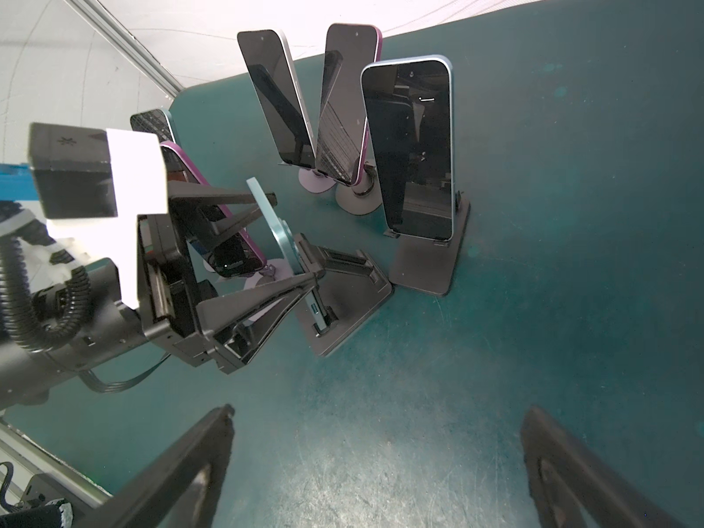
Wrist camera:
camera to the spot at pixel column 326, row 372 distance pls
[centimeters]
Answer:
About 33.7 cm.
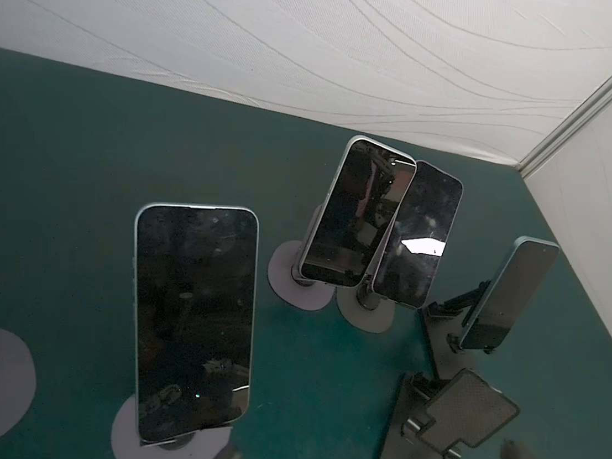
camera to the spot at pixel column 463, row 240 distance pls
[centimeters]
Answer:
About 60.3 cm.
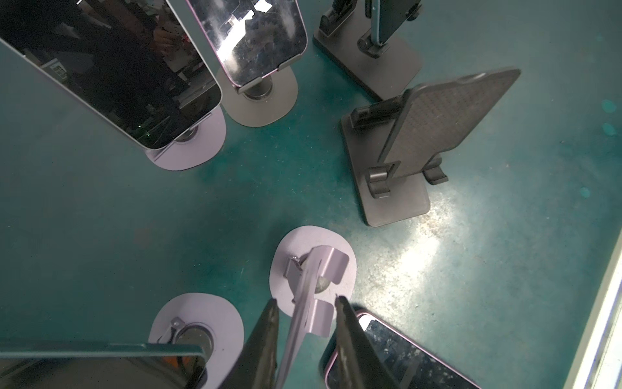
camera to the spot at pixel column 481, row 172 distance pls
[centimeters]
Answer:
About 24.1 cm.
